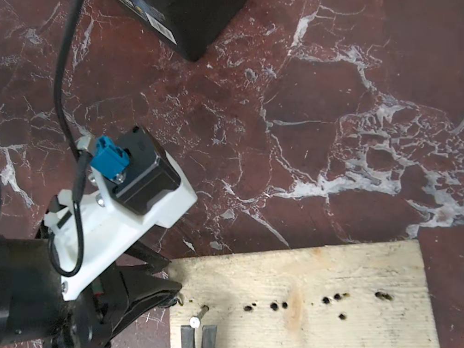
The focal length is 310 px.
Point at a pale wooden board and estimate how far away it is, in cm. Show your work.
Position in the image: (385, 328)
Edge pixels: (173, 306), (429, 298)
Size in the image = sqrt((429 - 173)**2 + (306 - 298)**2) = 256 px
Physical size ~ 19.6 cm
Distance from the camera = focal length * physical size / size in the image = 310 * 19.6 / 256 = 23.7 cm
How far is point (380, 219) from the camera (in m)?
0.28
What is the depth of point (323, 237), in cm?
28.9
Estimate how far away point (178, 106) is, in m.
0.35
